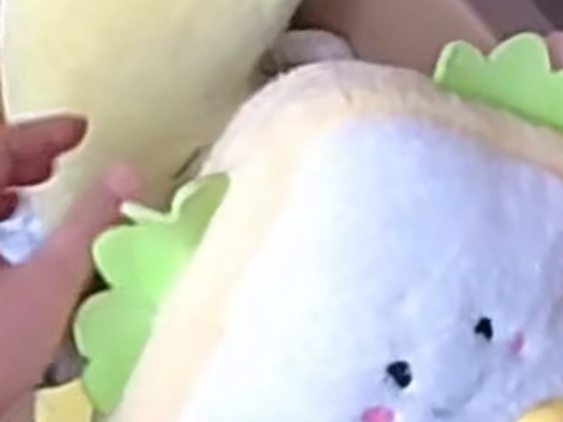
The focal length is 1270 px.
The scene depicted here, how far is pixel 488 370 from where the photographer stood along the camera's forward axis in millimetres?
408

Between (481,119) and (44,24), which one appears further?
(44,24)

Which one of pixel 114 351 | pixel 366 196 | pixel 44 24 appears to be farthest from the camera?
pixel 44 24

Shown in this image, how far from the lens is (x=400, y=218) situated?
38.5 centimetres

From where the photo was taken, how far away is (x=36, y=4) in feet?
1.804

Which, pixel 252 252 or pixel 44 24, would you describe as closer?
pixel 252 252

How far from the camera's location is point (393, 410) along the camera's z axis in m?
0.399

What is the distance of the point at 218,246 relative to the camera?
40.0cm

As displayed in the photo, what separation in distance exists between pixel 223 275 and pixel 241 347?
0.023 m

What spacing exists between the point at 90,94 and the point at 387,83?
195mm

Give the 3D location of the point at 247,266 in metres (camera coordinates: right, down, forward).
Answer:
(-0.010, 0.017, 0.389)

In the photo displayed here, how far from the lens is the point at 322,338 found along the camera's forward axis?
15.28 inches

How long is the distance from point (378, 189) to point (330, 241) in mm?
22

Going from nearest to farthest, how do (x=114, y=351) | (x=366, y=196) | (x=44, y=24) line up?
(x=366, y=196)
(x=114, y=351)
(x=44, y=24)

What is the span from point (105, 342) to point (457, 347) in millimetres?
116

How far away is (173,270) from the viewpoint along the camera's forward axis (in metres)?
0.420

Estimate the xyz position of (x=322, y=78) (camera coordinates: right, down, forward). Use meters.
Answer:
(0.013, -0.042, 0.401)

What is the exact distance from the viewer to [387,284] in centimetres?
38.7

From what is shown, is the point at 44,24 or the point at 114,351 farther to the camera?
the point at 44,24

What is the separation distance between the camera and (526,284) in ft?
1.323

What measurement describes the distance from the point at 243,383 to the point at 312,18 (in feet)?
0.962

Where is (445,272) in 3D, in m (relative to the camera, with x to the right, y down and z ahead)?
(0.051, 0.019, 0.391)
